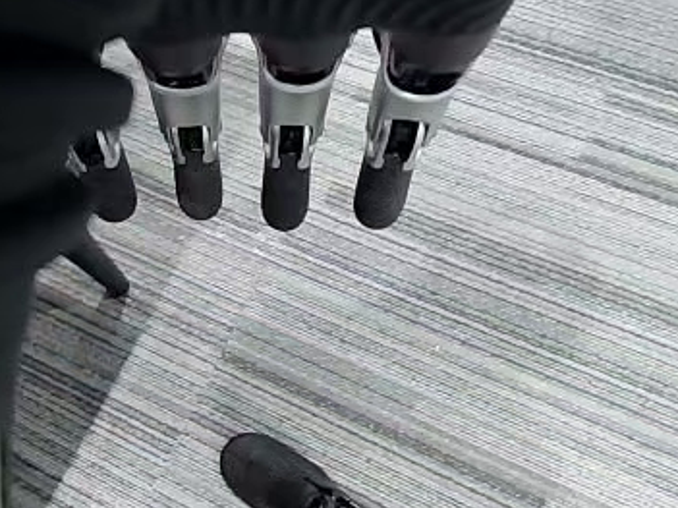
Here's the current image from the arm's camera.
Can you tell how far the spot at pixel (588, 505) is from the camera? 54.5 centimeters
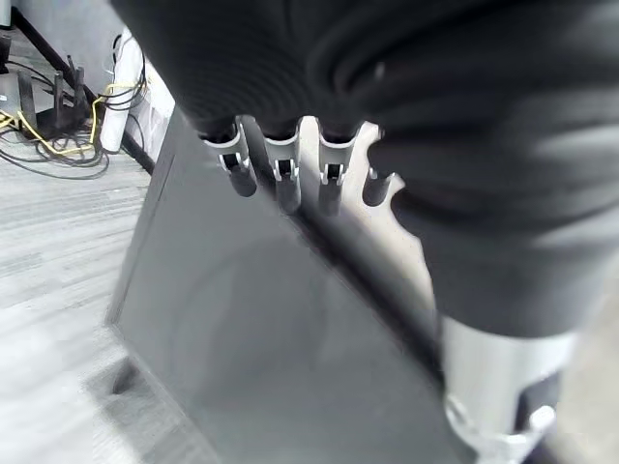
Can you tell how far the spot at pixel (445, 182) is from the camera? 6.7 centimeters
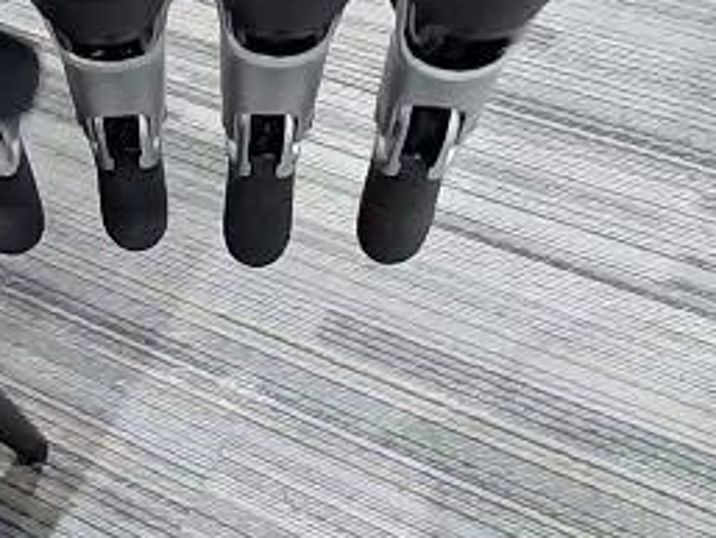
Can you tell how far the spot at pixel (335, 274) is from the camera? 70.9 centimeters
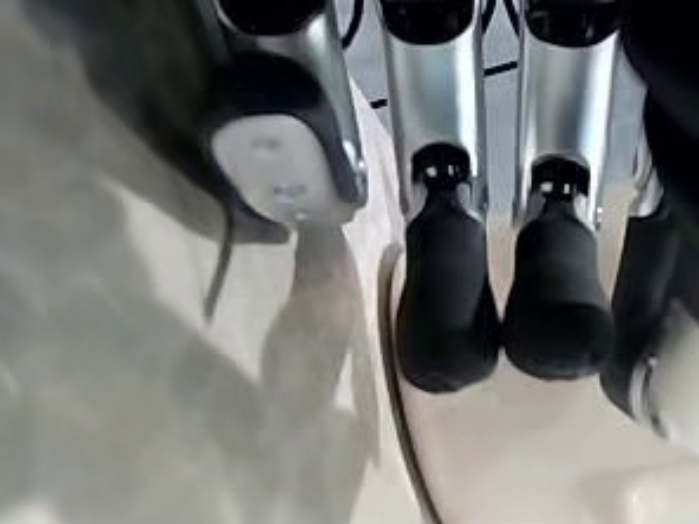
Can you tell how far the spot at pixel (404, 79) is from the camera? 13.3 centimeters
